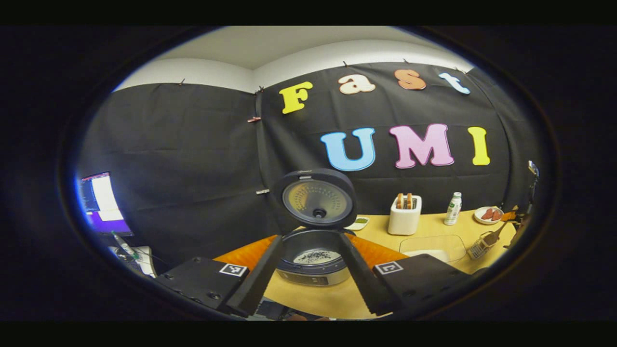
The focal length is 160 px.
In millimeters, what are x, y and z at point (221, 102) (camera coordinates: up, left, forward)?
(644, 682, 927)

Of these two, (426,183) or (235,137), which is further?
(235,137)

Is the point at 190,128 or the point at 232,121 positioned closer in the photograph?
the point at 190,128

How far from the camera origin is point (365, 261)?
0.088m

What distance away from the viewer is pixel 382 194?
0.865 m

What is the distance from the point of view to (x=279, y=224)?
1.301m

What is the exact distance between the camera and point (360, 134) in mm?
848

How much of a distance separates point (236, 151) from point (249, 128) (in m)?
0.257

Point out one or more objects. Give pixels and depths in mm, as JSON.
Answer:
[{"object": "toaster", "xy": [405, 215], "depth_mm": 521}, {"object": "open cooker", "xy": [313, 258], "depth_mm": 454}]

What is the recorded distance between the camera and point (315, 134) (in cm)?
98.1

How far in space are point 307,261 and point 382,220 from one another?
52.5 cm

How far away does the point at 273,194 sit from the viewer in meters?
1.258

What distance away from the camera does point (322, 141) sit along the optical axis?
3.187 feet

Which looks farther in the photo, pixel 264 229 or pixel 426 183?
pixel 264 229

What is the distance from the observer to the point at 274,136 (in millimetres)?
1115

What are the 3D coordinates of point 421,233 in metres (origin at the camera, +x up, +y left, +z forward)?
(-0.290, -0.498, 0.502)

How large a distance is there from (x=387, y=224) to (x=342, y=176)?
0.538 metres

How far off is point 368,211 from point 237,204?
92.3 cm
